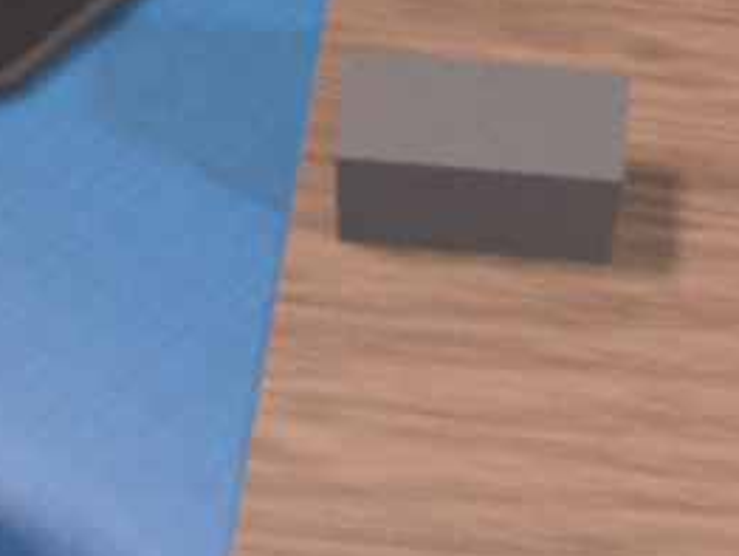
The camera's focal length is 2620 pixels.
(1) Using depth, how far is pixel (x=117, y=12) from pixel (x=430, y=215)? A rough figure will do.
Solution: I get 3 in.
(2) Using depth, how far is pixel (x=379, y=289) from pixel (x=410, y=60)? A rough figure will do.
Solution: I get 2 in.
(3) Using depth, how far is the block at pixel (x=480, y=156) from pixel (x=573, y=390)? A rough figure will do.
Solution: I get 2 in.
